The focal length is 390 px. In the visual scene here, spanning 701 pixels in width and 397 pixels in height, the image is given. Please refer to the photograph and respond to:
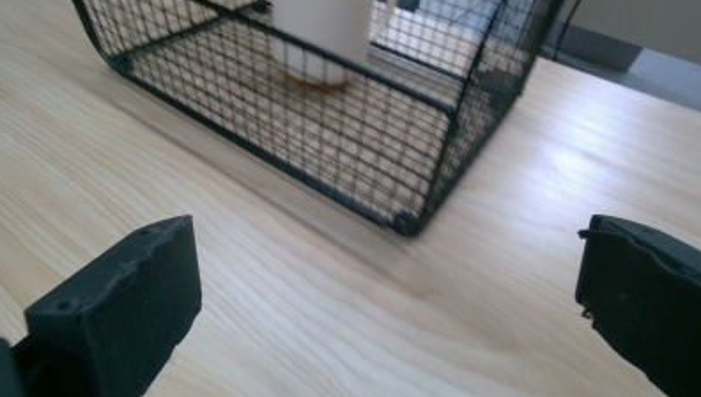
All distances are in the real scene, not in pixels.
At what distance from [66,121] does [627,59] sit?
82.77 inches

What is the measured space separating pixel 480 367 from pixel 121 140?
0.286 metres

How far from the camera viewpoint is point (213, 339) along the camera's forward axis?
192 mm

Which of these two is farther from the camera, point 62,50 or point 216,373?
point 62,50

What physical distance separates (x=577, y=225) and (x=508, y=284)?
0.079 m

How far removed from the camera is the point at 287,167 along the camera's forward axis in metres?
0.271

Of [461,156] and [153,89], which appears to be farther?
[153,89]

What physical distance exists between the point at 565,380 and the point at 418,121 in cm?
21.4

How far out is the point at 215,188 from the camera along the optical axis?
10.28 inches

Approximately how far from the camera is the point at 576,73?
1.349ft

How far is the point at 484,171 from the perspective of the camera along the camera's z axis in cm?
29.3

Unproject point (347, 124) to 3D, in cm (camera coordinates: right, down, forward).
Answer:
(-0.2, -6.0, 31.7)

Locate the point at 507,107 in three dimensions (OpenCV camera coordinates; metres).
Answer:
(0.136, -0.079, 0.333)

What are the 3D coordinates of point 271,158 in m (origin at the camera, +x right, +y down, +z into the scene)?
(-0.056, -0.028, 0.276)

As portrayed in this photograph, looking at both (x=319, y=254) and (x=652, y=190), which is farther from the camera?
(x=652, y=190)

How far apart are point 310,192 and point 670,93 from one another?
2.058 meters

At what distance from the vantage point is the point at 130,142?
288 millimetres

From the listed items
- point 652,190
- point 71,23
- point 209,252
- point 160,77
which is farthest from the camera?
point 71,23

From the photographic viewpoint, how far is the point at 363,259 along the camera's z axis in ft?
0.756

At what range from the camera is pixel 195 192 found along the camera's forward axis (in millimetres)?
258

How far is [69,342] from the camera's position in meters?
0.054

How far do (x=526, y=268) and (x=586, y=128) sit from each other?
0.182 meters

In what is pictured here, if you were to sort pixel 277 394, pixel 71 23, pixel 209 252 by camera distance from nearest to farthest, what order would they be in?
pixel 277 394 → pixel 209 252 → pixel 71 23
